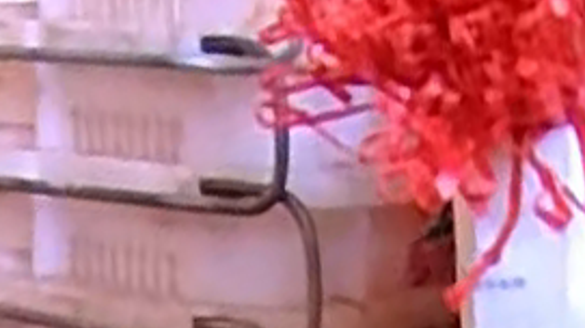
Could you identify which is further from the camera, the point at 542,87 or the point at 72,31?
the point at 72,31

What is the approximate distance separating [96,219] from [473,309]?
0.30 metres

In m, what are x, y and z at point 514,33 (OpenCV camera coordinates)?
(0.082, -0.049, 0.536)

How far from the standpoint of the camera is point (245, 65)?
0.79 m

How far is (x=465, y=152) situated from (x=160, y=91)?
313 millimetres

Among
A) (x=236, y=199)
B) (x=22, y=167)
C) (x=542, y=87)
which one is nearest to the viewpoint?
(x=542, y=87)

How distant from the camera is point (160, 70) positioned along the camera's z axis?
0.81 meters

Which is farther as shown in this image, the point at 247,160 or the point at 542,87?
the point at 247,160

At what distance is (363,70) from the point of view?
0.60 meters

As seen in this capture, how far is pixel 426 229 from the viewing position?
91.8 cm

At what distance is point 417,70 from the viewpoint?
57.3 centimetres

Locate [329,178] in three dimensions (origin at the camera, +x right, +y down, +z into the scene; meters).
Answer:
(0.022, 0.008, 0.849)

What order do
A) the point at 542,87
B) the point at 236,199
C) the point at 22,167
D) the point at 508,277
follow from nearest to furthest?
the point at 542,87, the point at 508,277, the point at 236,199, the point at 22,167

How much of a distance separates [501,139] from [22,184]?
1.300 feet

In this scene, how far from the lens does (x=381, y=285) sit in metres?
0.86

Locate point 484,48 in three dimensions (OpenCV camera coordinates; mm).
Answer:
(73, -44, 551)

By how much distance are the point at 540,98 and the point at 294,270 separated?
0.30 m

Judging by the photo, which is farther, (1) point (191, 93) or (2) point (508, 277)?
(1) point (191, 93)

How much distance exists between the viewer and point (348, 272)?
0.85m

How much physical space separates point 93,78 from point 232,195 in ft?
0.42

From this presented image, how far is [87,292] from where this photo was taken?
0.87m

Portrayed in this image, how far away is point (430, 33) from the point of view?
1.880 feet

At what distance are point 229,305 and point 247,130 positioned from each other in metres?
0.10
